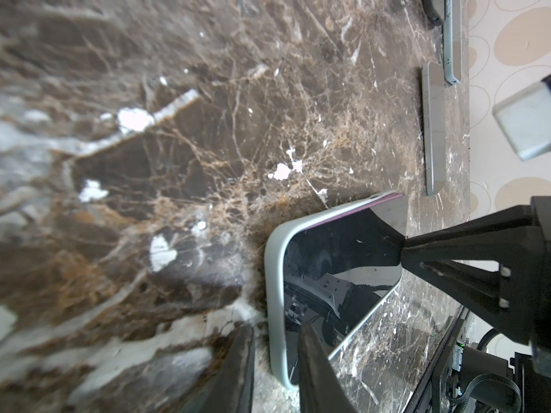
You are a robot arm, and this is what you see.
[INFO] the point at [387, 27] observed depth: 20 centimetres.
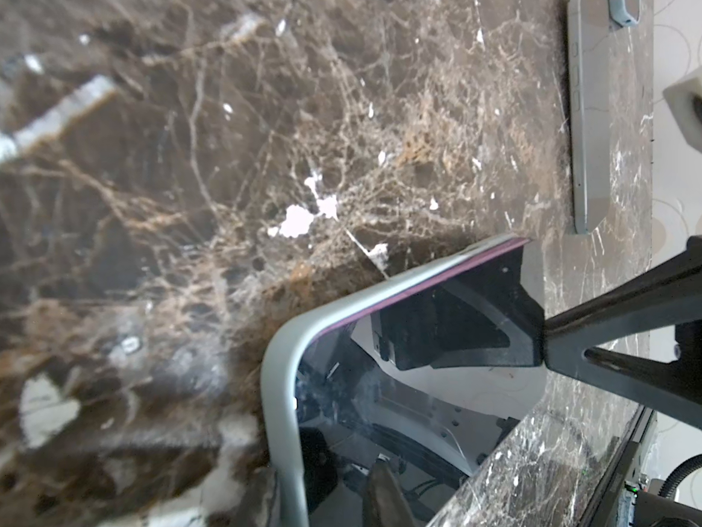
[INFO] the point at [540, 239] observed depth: 24 centimetres.
